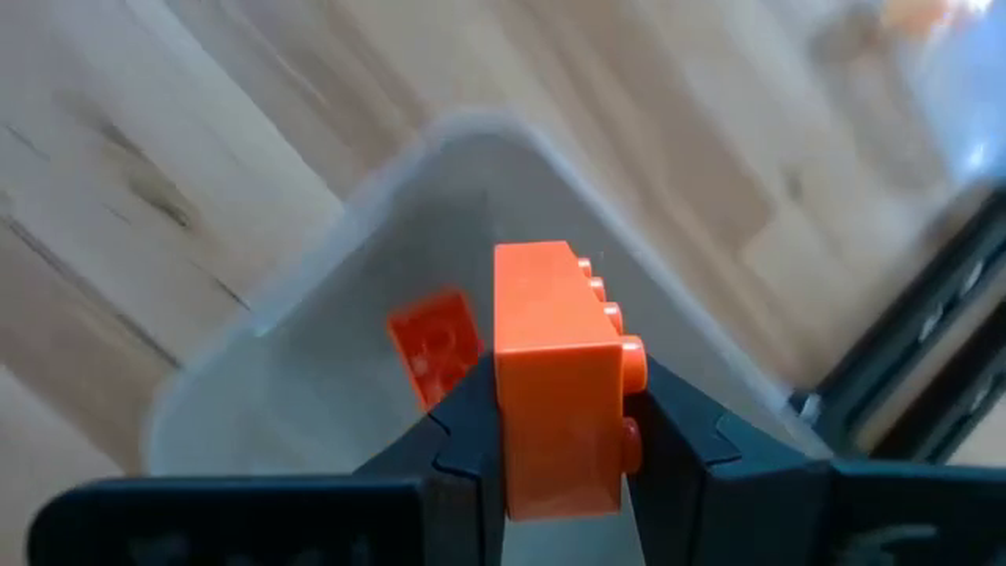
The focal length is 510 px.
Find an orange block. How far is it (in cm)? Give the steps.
Location: (554, 378)
Opposite edges: (495, 383), (646, 375)
Apparent span = sqrt((646 - 495)^2 + (383 - 375)^2) = 151 px
True span ≈ 2.5 cm
Distance from the camera = focal length * true span / apparent span = 510 * 2.5 / 151 = 8.4 cm
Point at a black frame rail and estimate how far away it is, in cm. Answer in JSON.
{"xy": [920, 337], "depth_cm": 27.1}
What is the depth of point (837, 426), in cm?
25.8
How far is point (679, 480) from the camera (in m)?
0.067
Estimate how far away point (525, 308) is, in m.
0.095
